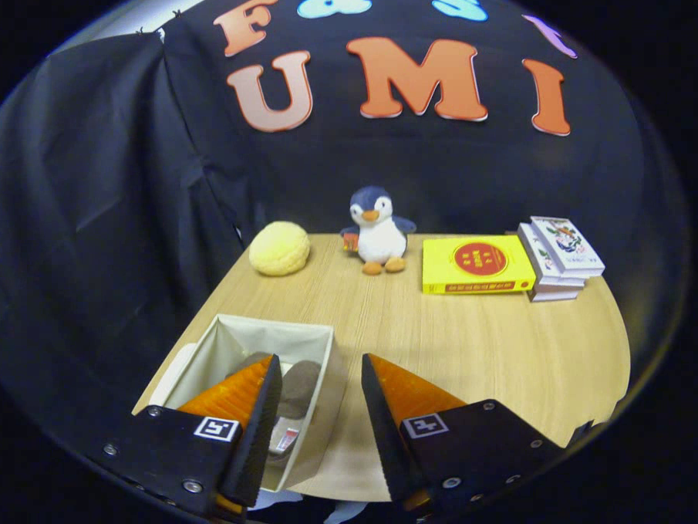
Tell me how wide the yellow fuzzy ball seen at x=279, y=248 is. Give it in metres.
I'd say 0.163 metres.
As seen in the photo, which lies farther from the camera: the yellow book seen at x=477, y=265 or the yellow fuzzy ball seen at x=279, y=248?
It would be the yellow fuzzy ball.
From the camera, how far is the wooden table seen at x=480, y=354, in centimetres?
Depth: 36.2 centimetres.
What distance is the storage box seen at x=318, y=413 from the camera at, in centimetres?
It's 22.6 centimetres away.
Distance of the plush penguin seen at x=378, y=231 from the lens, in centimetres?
About 57.5 centimetres from the camera.
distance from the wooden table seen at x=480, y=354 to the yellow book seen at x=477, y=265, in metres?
Straight line: 0.229 metres.
